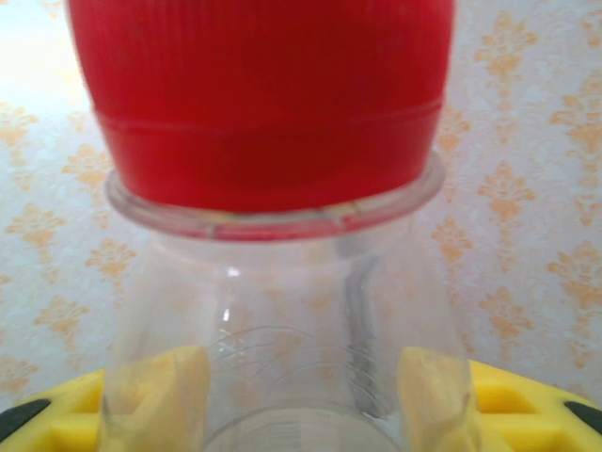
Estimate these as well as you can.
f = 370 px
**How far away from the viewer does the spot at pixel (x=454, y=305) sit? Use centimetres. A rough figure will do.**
approx. 42 centimetres

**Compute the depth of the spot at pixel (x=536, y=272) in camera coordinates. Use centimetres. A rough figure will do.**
approx. 32 centimetres

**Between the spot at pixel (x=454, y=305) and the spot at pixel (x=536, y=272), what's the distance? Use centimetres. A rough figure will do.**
approx. 12 centimetres

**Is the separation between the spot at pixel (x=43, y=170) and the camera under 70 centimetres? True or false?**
true

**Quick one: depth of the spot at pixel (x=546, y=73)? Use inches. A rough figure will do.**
approx. 11 inches

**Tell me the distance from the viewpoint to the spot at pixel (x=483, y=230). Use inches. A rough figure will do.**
approx. 14 inches

